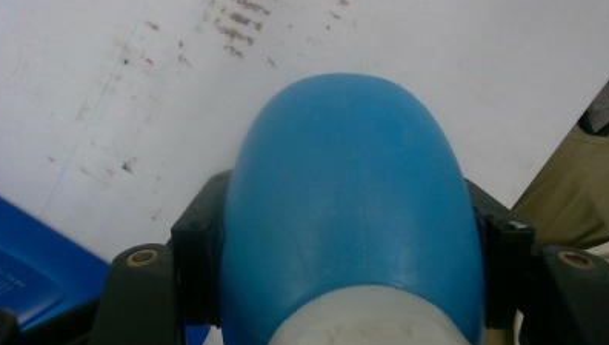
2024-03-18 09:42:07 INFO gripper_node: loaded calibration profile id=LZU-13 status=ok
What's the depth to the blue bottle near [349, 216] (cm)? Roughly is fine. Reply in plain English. Maybe 7 centimeters.
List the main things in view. Rounded blue and whitish object, black gripper fingers, white surface, flat blue item, brownish cloth
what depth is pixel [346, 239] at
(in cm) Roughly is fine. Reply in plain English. Around 7 centimeters.
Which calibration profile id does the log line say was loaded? LZU-13
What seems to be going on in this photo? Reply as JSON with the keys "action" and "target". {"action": "gripping or holding", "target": "rounded blue object with a whitish part"}
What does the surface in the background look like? It is a flat white surface with dark smudges and scuff marks on it.
